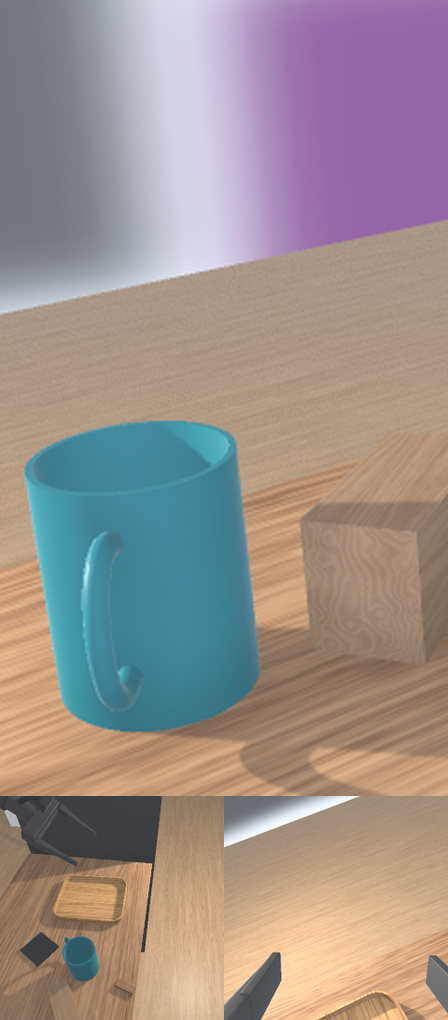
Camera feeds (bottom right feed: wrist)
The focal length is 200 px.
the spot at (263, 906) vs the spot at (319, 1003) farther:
spot at (263, 906)
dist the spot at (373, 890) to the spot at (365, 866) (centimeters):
44
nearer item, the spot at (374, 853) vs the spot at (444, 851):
spot at (444, 851)
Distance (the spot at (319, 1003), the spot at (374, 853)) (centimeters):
216
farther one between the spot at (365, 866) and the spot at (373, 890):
spot at (365, 866)
